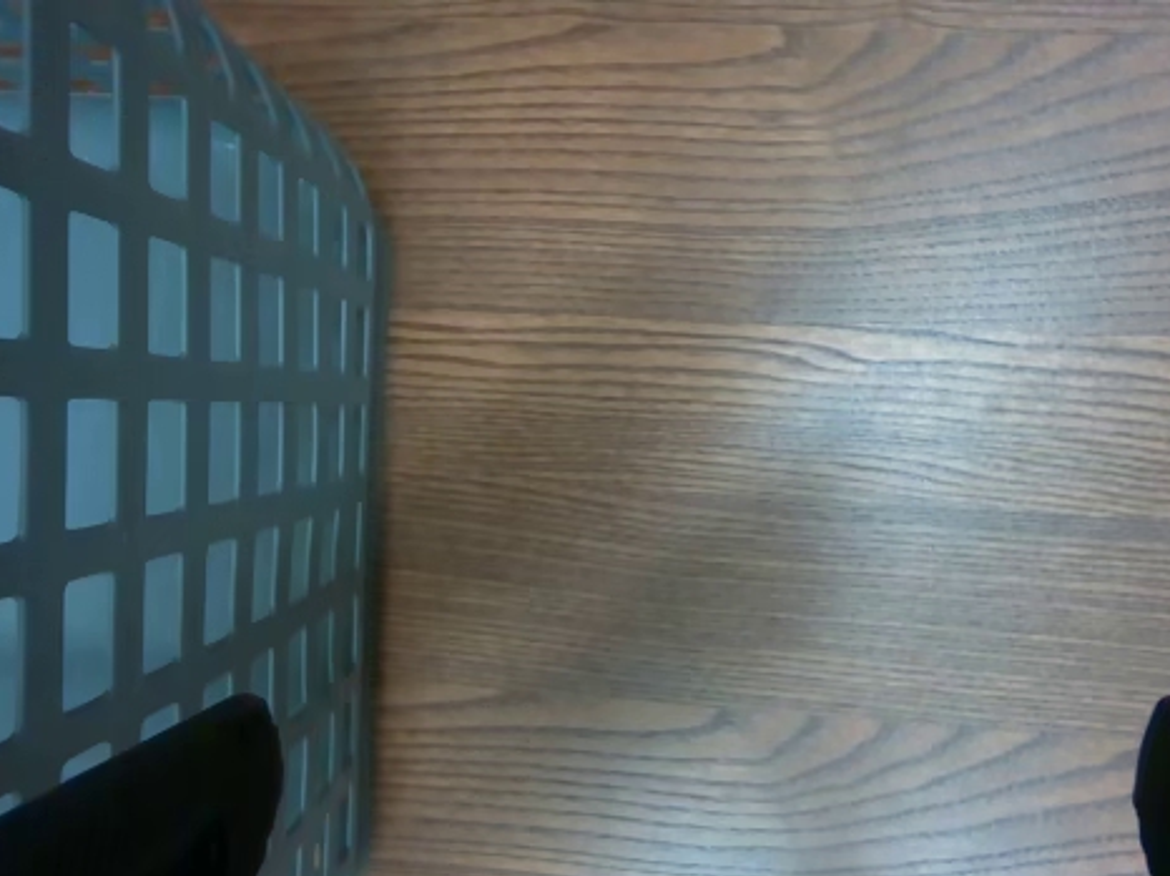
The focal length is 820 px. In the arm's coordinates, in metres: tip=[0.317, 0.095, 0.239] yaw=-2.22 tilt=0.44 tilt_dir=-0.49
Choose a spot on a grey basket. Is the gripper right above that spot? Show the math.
Grey basket: pixel (141, 262)
Spot straight below the gripper: (736, 523)
Error right in the image ≈ -0.139 m
Error up in the image ≈ 0.076 m
Image right, in the arm's axes = (cos(yaw), sin(yaw)) = (cos(-2.22), sin(-2.22)) = (-0.605, -0.797)
Image up, in the arm's axes = (-sin(yaw), cos(yaw)) = (0.797, -0.605)
Move = error right · image right + error up · image up = -0.139 · (-0.605, -0.797) + 0.076 · (0.797, -0.605) = (0.145, 0.065) m
Target = tip + move = (0.317, 0.095) + (0.145, 0.065) = (0.462, 0.160) m
Distance to move = √(0.145² + 0.065²) = 0.159 m
Lined up (within 0.02 m)? 0.159 ≥ 0.02, so no
